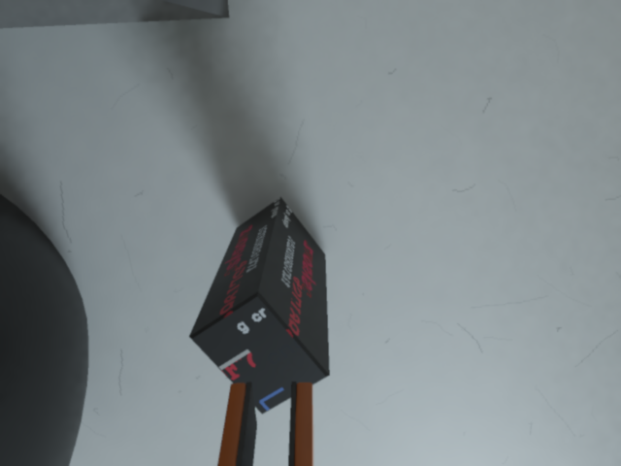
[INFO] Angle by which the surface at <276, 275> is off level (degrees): 90°
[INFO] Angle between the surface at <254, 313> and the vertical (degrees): 90°
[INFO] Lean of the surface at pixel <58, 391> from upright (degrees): 9°
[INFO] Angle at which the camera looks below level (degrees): 69°
